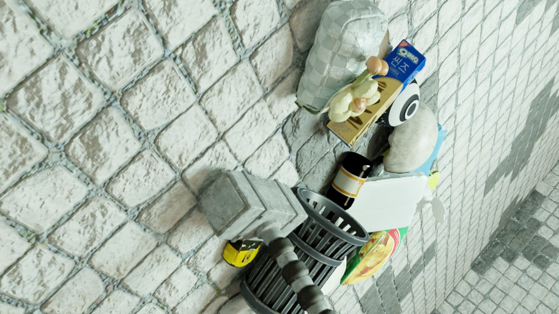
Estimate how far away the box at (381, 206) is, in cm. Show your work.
Endpoints: (345, 210), (423, 199)
True size ≈ 18.2 cm
Apparent size = √((423 - 345)² + (210 - 199)²) = 79 px
Focal length ≈ 520 px
Distance from the camera = focal length × true size / apparent size = 520 × 18.2 / 79 = 119.8 cm
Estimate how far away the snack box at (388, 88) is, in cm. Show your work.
Endpoints: (417, 50), (338, 137)
True size ≈ 21.0 cm
Apparent size = √((417 - 338)² + (137 - 50)²) = 118 px
Distance from the camera = focal length × true size / apparent size = 520 × 21.0 / 118 = 92.5 cm
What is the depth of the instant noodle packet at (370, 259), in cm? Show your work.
Endpoints: (400, 228), (344, 285)
True size ≈ 21.2 cm
Apparent size = √((400 - 344)² + (285 - 228)²) = 80 px
Distance from the camera = focal length × true size / apparent size = 520 × 21.2 / 80 = 137.8 cm
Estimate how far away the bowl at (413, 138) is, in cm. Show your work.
Endpoints: (384, 168), (437, 121)
True size ≈ 15.8 cm
Apparent size = √((437 - 384)² + (168 - 121)²) = 71 px
Distance from the camera = focal length × true size / apparent size = 520 × 15.8 / 71 = 115.7 cm
